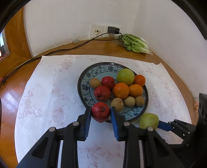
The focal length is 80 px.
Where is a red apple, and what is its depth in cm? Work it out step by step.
Position in the image: (100, 111)
Endpoints: (92, 106), (108, 118)
Size in the image = sqrt((108 - 92)^2 + (118 - 106)^2) = 20 px
True size ≈ 2.8 cm
Depth = focal length * true size / size in the image = 80 * 2.8 / 20 = 11.2 cm
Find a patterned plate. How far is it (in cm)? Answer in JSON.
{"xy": [84, 87], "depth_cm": 17.2}
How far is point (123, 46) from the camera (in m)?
0.394
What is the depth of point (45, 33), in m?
0.218
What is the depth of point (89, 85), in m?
0.184
